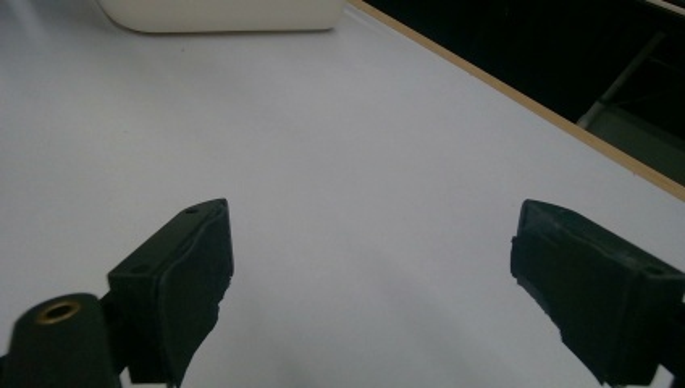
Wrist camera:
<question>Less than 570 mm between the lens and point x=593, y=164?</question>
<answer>Yes.</answer>
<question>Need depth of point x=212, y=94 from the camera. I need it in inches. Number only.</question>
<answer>10.3</answer>
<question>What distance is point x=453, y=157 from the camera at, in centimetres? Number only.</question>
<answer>27.9</answer>
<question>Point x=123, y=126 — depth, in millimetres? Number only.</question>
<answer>213</answer>
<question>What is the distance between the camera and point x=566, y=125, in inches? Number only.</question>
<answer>17.0</answer>
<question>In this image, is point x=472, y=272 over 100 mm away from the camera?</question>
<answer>Yes.</answer>
